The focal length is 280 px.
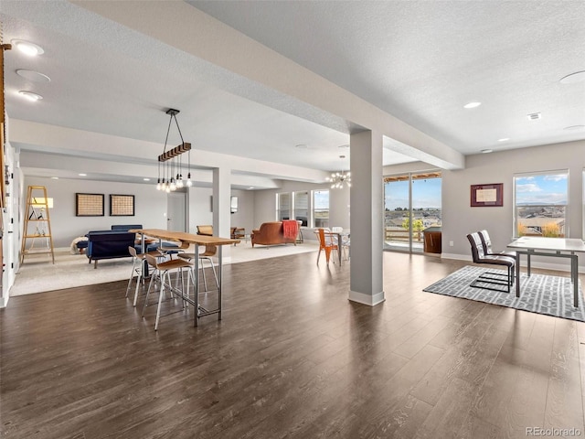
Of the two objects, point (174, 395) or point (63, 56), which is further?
point (63, 56)

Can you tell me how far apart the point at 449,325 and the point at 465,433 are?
1606mm

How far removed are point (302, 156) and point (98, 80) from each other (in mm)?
4670

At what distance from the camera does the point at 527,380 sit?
6.40ft

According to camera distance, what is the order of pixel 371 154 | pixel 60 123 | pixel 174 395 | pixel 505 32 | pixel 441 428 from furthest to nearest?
pixel 60 123 → pixel 371 154 → pixel 505 32 → pixel 174 395 → pixel 441 428

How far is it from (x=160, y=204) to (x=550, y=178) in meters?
11.7

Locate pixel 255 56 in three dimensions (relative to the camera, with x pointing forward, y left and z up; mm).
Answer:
(2291, 304, 1341)

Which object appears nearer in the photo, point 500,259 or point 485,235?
point 500,259

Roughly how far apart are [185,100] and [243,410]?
3332 millimetres

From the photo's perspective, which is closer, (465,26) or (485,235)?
(465,26)

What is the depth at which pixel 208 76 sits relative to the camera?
221 cm

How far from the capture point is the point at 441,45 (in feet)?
7.53

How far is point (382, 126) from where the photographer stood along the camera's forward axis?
12.3 ft

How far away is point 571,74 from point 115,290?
20.6 ft

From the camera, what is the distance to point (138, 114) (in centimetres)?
396

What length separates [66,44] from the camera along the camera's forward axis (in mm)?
2297

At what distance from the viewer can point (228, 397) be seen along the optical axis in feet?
5.86

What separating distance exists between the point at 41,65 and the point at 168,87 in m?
1.09

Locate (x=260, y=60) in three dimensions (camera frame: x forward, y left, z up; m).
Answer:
(2.33, 0.26, 1.32)

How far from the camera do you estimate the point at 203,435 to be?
1.47 meters

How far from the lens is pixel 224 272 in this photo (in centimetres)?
563

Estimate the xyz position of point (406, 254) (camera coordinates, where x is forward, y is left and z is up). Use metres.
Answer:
(7.80, -3.19, -0.99)

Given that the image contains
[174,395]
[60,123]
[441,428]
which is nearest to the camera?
[441,428]
